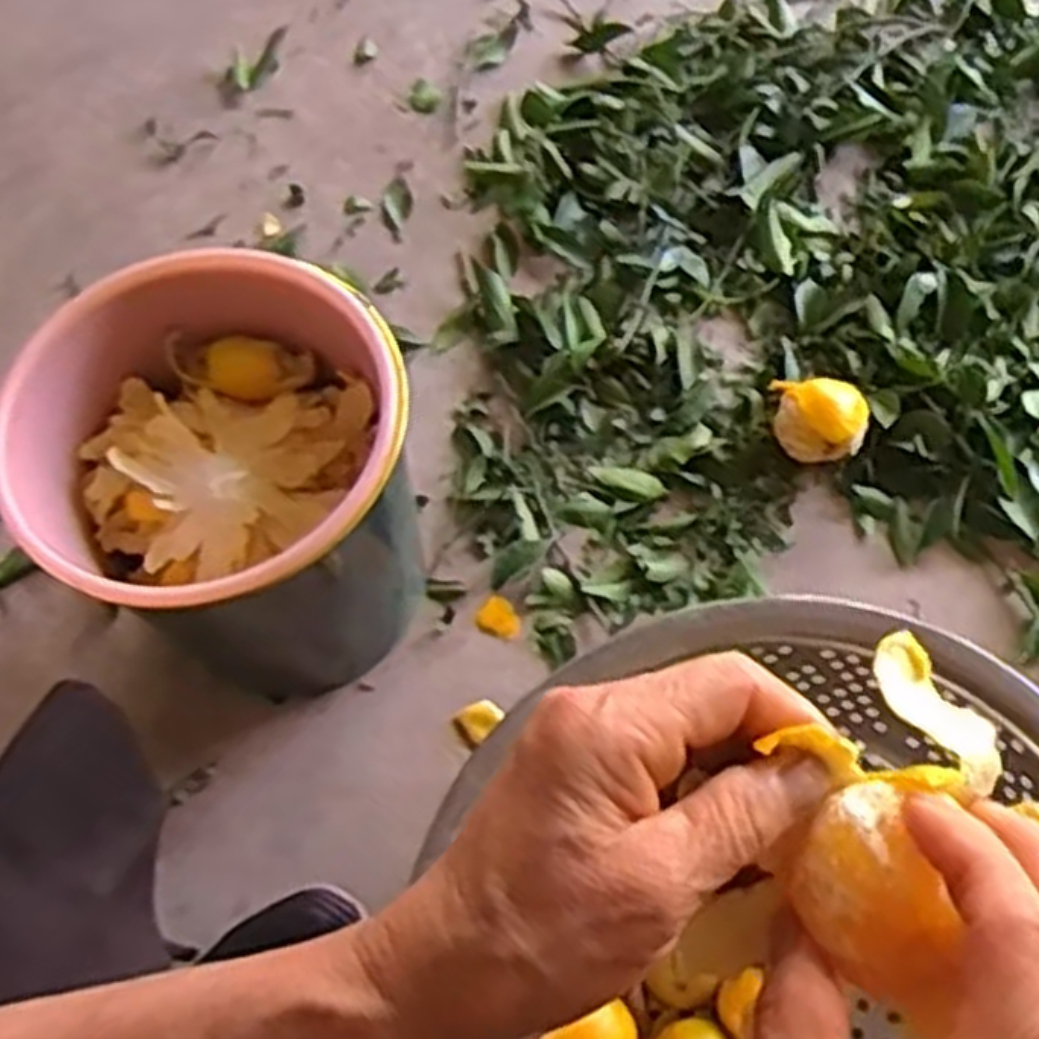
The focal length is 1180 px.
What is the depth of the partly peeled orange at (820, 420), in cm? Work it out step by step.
Edges: (772, 420), (870, 420)
True size ~ 7.4 cm
Size in pixels = 870 - 772 = 98 px
Distance = focal length * true size / size in pixels = 1180 * 7.4 / 98 = 89.1 cm
